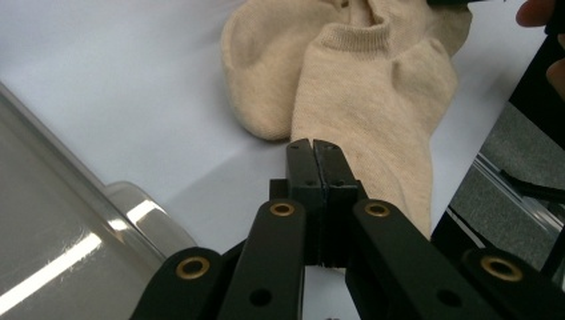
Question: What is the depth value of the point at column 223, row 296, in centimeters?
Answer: 5.9 centimeters.

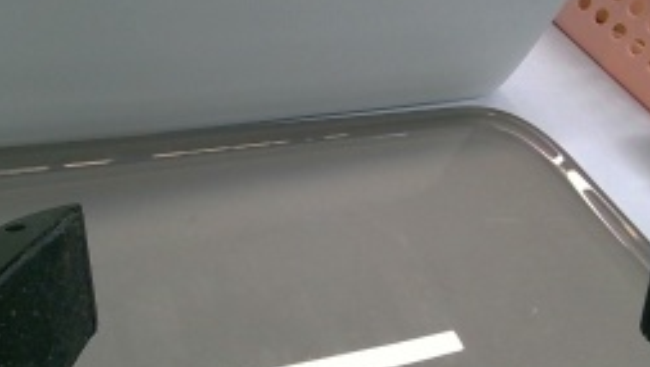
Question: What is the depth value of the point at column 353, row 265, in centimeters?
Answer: 17.2 centimeters.

